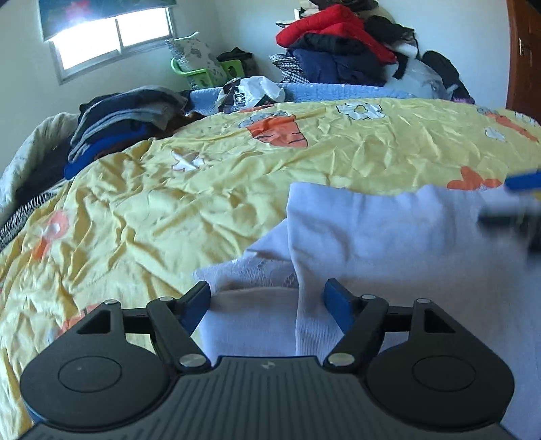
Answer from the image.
(1) Please tell me the depth of the spot at 201,153 as seen from the camera.
1. 14 inches 2. 29 inches
Solution: 1
(2) Is distance camera to the spot at 319,308 smaller than 3.9 inches?
1. No 2. Yes
Solution: 1
(3) The spot at 127,152 or the spot at 242,8, which one's closer?
1. the spot at 242,8 2. the spot at 127,152
Solution: 2
(4) I need to know which of the spot at 245,287 and the spot at 142,288 is farther from the camera.
1. the spot at 245,287 2. the spot at 142,288
Solution: 2
(5) What's the spatial distance between the spot at 201,153 and the spot at 319,308?
1. 6 inches 2. 4 inches 3. 2 inches 4. 12 inches
Solution: 4
